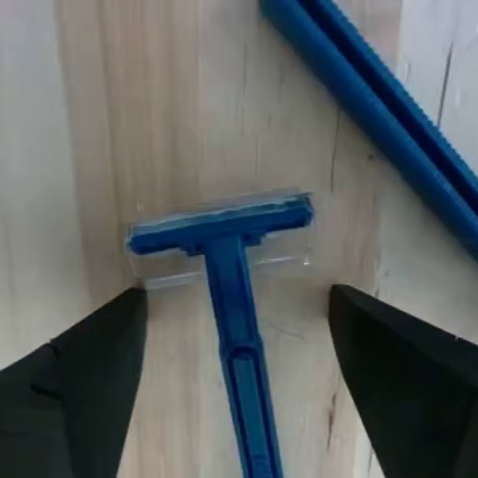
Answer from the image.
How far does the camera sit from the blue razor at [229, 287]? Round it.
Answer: about 9 centimeters
